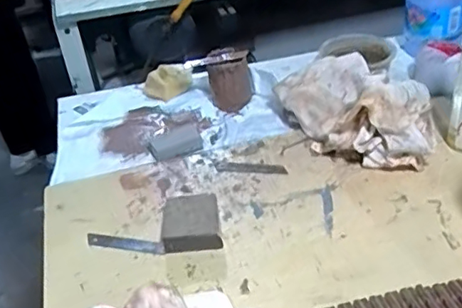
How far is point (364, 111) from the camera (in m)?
0.71
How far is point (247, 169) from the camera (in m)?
0.74
